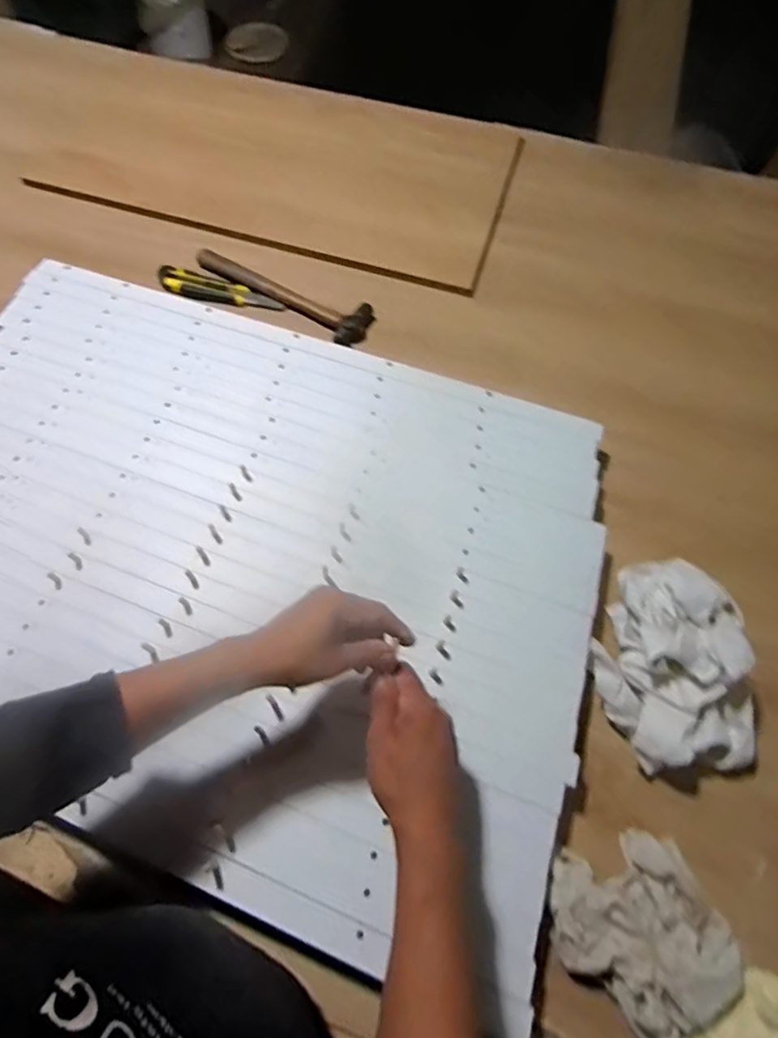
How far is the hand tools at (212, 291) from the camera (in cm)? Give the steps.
Edges: (157, 277), (284, 306)
Actual size parallel to the image plane ≈ 18.8 cm
Size in pixels = √((284 - 157)² + (306 - 277)²) = 130 px
Focal length ≈ 560 px
Depth = focal length × actual size / size in pixels = 560 × 18.8 / 130 = 81.0 cm
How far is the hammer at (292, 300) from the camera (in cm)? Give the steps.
Edges: (196, 258), (375, 321)
Actual size parallel to the image plane ≈ 27.4 cm
Size in pixels = √((375 - 196)² + (321 - 258)²) = 190 px
Depth = focal length × actual size / size in pixels = 560 × 27.4 / 190 = 80.8 cm
